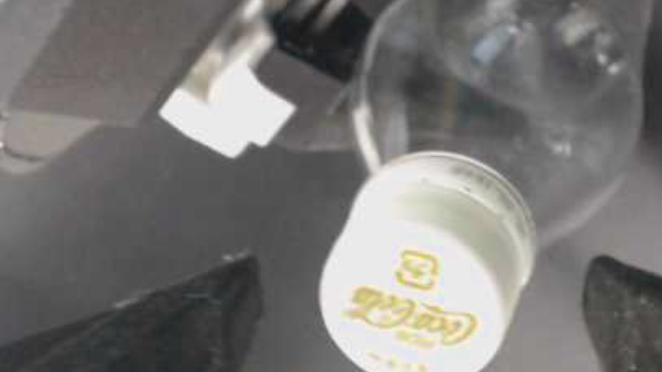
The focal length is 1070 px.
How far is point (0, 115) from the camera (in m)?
0.176
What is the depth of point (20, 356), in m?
0.105
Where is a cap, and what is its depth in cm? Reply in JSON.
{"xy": [430, 264], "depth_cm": 16.5}
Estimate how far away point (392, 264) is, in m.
0.167
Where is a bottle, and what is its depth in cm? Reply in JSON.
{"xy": [500, 97], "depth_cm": 21.7}
